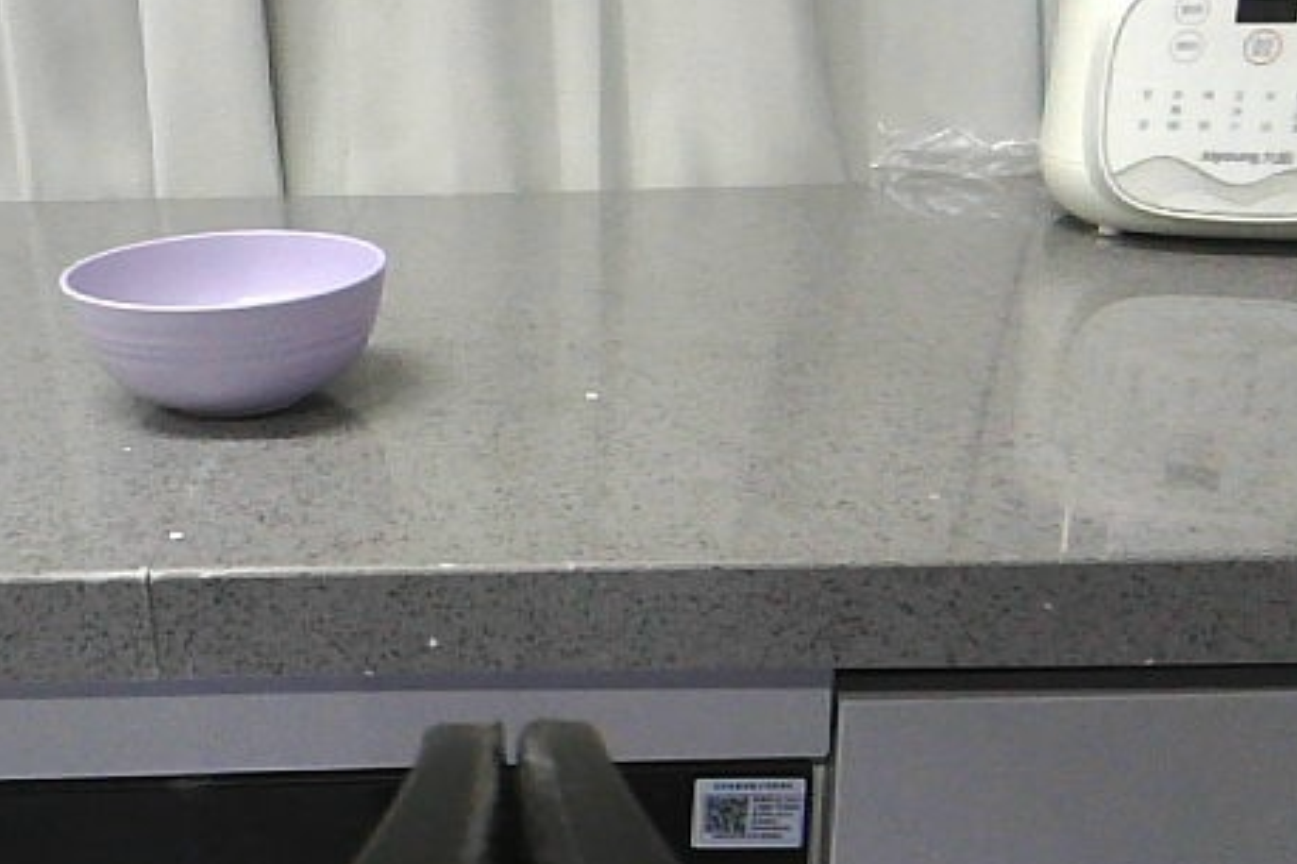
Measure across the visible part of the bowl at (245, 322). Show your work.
Real size ≈ 11.3 cm
Opposite edges: (80, 322), (372, 322)
Size in pixels = 372 − 80 = 292 px
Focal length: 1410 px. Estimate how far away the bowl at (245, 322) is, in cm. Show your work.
Distance from the camera = focal length × real size / size in pixels = 1410 × 11.3 / 292 = 54.6 cm
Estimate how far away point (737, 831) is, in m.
0.51
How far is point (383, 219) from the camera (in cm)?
96.1
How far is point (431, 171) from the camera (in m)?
1.05
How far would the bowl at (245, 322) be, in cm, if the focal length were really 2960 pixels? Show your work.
Distance from the camera = focal length × real size / size in pixels = 2960 × 11.3 / 292 = 114.5 cm
